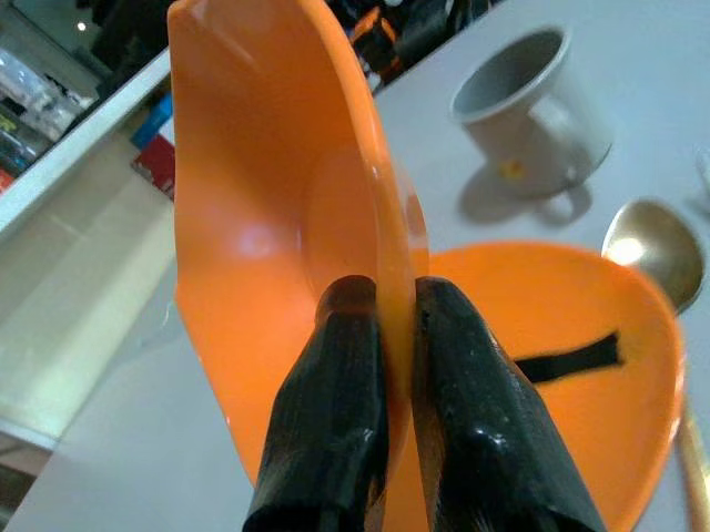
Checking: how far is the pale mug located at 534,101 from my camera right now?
25.7 cm
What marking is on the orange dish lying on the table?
It has a black strip across its surface.
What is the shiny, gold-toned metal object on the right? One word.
Spoon
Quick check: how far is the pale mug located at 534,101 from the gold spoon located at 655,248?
10.4 cm
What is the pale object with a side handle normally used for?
It is normally used for drinking beverages.
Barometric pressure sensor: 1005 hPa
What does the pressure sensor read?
The pressure sensor reads 1005 hPa.
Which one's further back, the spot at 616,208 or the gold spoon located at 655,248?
the spot at 616,208
